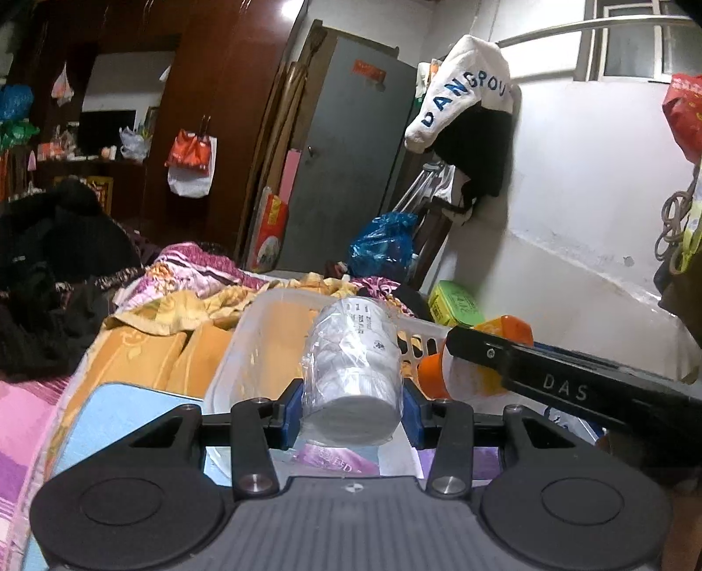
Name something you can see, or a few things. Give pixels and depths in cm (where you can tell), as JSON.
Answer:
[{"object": "blue mat", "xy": [119, 417], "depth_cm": 23.4}, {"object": "orange floral sheet", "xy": [144, 354], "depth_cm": 62.1}, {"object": "orange bottle", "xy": [474, 373]}, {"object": "clear plastic basket", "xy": [245, 334]}]

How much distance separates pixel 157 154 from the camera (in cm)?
183.3

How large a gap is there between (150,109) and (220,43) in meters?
0.963

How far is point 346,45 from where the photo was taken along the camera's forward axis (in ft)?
6.395

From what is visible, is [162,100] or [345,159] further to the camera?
[345,159]

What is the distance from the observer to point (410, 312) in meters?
1.220

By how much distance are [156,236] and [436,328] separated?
2.419 m

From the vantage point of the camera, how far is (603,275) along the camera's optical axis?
2.379 feet

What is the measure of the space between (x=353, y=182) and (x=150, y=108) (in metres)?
1.951

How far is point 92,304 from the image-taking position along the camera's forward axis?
0.726 m

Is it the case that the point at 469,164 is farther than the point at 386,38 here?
No

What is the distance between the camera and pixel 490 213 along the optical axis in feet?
4.222

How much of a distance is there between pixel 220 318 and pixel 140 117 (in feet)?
8.208

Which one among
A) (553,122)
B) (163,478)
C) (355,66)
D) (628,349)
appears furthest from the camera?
(355,66)

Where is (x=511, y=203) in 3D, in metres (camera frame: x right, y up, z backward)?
(0.643, 0.430, -1.152)

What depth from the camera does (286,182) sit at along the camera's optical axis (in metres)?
2.467

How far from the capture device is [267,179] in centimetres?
235.4

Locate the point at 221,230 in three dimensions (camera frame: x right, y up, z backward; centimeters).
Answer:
(-94.1, 57.8, -219.0)
